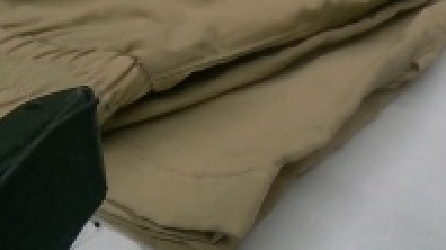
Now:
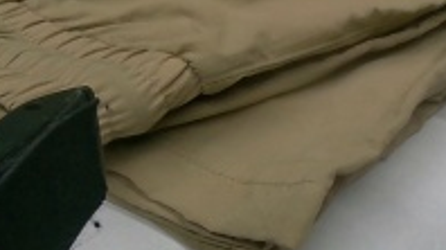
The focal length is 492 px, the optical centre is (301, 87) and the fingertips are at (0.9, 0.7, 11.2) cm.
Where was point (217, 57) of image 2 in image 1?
[164, 53]
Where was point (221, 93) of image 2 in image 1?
[173, 89]
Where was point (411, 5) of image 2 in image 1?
out of view
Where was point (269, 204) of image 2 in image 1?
[217, 194]
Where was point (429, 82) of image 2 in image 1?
[379, 69]
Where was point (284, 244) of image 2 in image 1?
[230, 232]
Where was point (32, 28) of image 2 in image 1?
out of view
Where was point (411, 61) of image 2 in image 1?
[366, 51]
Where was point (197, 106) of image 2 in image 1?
[149, 104]
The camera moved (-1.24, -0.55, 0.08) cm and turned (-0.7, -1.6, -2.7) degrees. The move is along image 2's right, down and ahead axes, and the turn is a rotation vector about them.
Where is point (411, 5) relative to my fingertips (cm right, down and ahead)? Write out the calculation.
Match in image 1: out of view, so can't triangulate
Depth by eye: about 22.4 cm
Right of the camera = (x - centre x) * depth / focal length = (411 - 301) * 22.4 / 492 = 5.0 cm
Down from the camera = (y - centre y) * depth / focal length = (5 - 87) * 22.4 / 492 = -3.7 cm
From the fingertips = (right, down, depth) - fingertips = (5.0, -3.7, 22.4) - (0.9, 0.7, 11.2) = (4.1, -4.4, 11.2) cm
Between the fingers? no
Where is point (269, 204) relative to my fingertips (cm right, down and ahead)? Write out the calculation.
Match in image 1: (217, 194)
Lens distortion: small
Without the rotation = (217, 194) rotated by (0.7, 1.6, 2.7) degrees = (227, 184)
Parallax in x = 227 - 269 = -42 px
Pixels from centre = 227 - 301 = -74 px
Depth = (focal length * move right - pixels from centre * move ahead) / parallax = (492 * (-1.24) - (-74) * 0.08) / (-42) = (-610.08 - (-5.92)) / (-42) = -604.16 / (-42) = 14.4 cm
Right of the camera = (x - centre x) * depth / focal length = (269 - 301) * 14.4 / 492 = -0.9 cm
Down from the camera = (y - centre y) * depth / focal length = (204 - 87) * 14.4 / 492 = 3.4 cm
From the fingertips = (right, down, depth) - fingertips = (-0.9, 3.4, 14.4) - (0.9, 0.7, 11.2) = (-1.8, 2.7, 3.2) cm
Between the fingers? no
